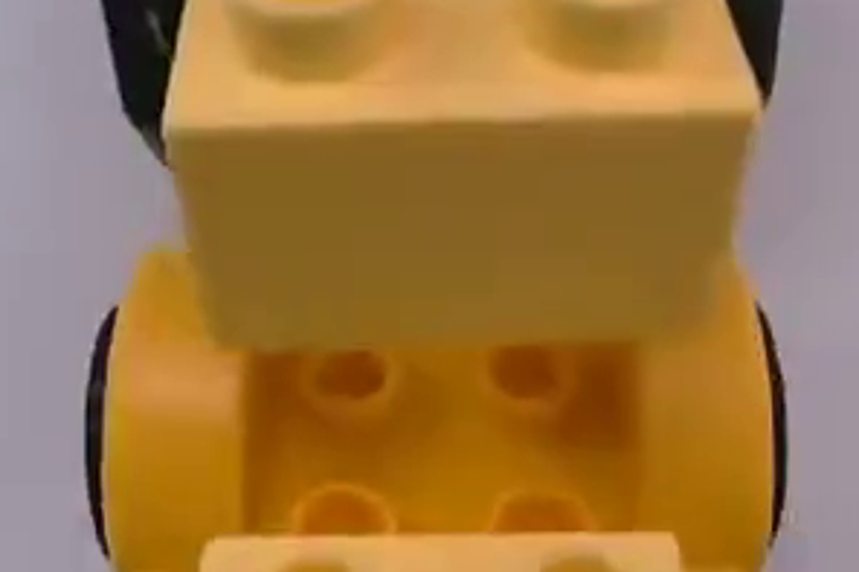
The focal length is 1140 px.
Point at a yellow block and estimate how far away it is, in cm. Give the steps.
Location: (500, 439)
Edges: (104, 417), (769, 404)
Size in the image = sqrt((769 - 104)^2 + (417 - 404)^2) = 665 px
Actual size ≈ 5.3 cm
Depth = focal length * actual size / size in the image = 1140 * 5.3 / 665 = 9.1 cm
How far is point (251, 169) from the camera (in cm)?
6.4
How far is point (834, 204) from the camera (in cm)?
15.3
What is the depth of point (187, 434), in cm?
8.6
